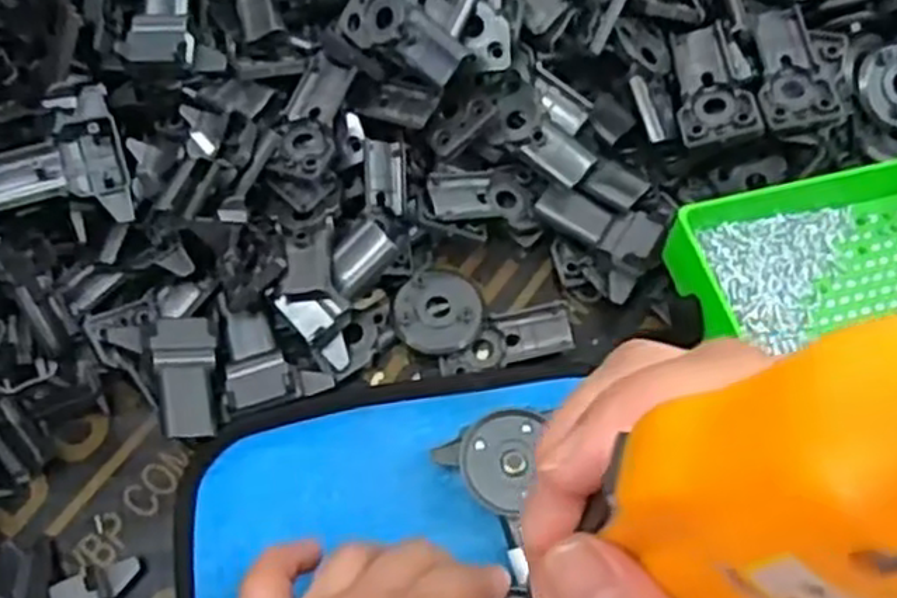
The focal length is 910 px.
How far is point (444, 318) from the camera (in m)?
0.408
